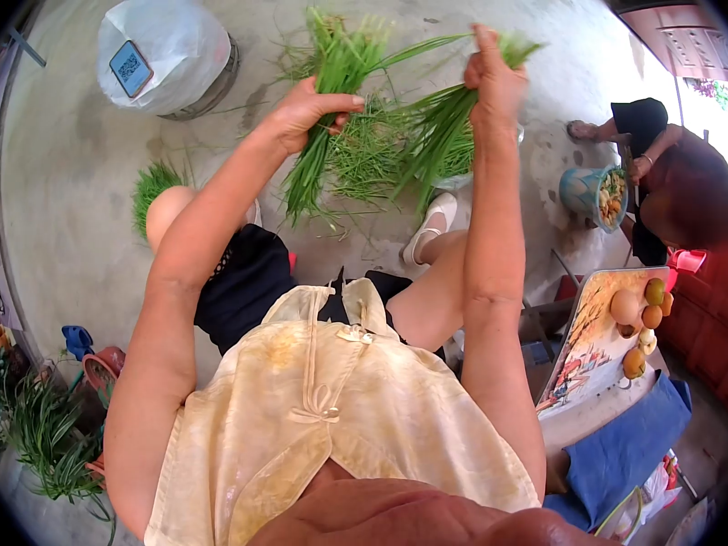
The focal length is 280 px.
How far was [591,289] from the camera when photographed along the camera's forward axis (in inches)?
15.75

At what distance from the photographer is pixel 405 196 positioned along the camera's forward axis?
0.820 metres

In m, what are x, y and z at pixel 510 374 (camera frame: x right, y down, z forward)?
(0.149, 0.104, 0.244)

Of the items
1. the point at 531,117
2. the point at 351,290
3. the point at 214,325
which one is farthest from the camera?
the point at 531,117

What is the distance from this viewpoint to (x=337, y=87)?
0.268 meters

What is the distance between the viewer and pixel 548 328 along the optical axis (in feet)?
3.461

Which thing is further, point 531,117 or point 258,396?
point 531,117

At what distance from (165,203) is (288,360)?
10.29 inches

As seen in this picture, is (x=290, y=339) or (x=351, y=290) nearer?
(x=290, y=339)

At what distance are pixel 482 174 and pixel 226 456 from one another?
1.167 feet

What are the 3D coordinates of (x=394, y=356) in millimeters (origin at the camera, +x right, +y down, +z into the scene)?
(34, 92, 300)

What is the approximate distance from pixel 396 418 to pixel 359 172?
2.267ft

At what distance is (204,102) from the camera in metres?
0.575

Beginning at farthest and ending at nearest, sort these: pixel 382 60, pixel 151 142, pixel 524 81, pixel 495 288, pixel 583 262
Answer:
pixel 583 262 → pixel 151 142 → pixel 495 288 → pixel 382 60 → pixel 524 81

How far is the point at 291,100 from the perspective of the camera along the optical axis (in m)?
0.249

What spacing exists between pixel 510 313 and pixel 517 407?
0.432ft

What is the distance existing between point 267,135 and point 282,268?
0.300m

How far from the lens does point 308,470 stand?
0.156 m

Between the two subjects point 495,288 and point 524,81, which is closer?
point 524,81

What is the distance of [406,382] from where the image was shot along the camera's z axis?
269 mm

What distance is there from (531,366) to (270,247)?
2.804ft

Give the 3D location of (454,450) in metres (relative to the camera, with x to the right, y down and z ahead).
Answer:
(0.073, 0.144, 0.185)

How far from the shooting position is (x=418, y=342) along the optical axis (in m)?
0.474
